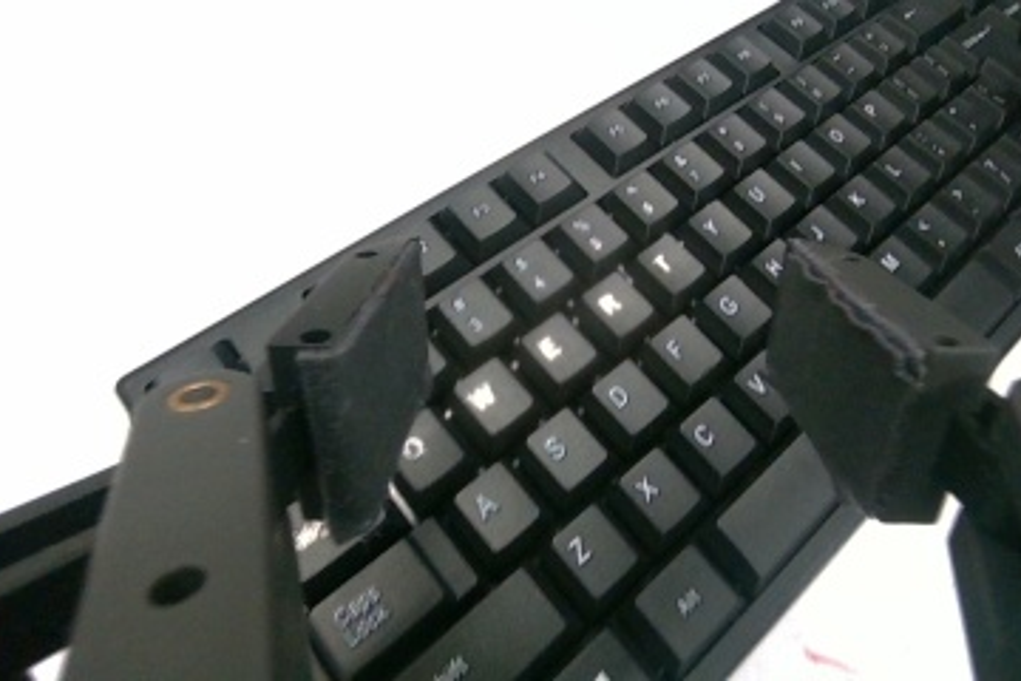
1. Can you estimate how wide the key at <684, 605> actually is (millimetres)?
21 mm
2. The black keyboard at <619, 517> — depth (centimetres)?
12.9 cm
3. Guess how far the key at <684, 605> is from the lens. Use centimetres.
12.1 cm
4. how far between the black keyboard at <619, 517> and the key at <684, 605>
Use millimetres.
21 mm
